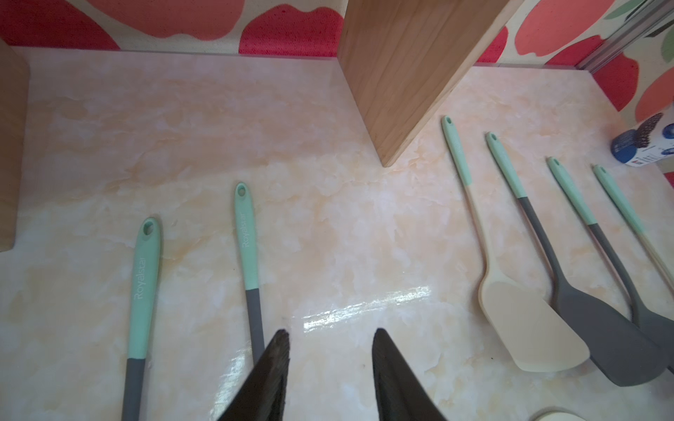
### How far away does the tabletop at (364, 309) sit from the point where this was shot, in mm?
Approx. 246 mm

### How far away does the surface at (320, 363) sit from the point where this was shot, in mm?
Approx. 220 mm

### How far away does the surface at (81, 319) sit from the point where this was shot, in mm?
Approx. 195 mm

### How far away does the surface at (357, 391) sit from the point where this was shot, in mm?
Approx. 218 mm

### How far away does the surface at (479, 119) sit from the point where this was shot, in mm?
Approx. 395 mm

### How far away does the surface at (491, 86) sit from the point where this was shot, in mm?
Approx. 437 mm

